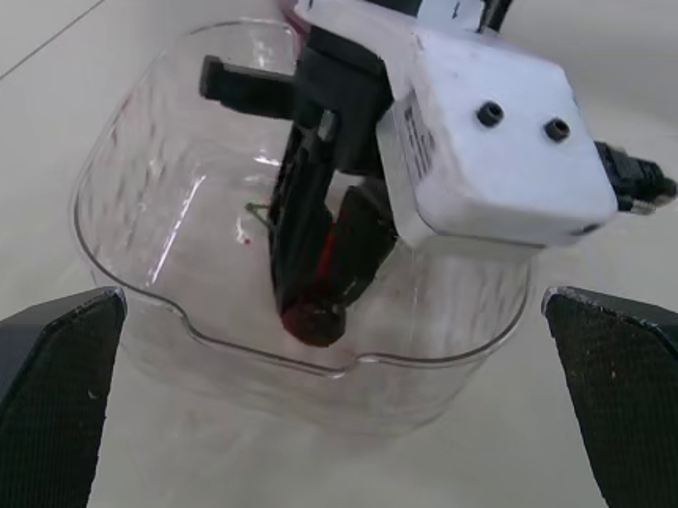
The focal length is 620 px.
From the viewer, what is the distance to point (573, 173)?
0.128m

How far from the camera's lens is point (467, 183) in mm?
117

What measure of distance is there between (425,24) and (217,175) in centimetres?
16.9

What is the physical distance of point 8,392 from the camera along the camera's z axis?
0.061 m

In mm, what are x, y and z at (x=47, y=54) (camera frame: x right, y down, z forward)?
(-171, -118, 350)

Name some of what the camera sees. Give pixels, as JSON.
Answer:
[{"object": "clear bowl", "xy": [145, 222]}]

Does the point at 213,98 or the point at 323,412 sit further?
the point at 323,412

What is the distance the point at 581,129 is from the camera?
13.7 cm

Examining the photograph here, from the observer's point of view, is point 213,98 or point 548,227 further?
point 213,98

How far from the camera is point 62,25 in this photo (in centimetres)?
36.8

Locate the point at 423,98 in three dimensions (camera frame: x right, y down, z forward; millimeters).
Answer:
(17, -32, 130)

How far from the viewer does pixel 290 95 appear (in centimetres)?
19.6

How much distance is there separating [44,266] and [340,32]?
0.570ft

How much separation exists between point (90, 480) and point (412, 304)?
20.5 centimetres

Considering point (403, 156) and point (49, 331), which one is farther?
point (403, 156)

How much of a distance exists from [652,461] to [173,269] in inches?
8.46

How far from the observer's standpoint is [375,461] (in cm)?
23.1

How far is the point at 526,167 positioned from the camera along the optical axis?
0.407ft
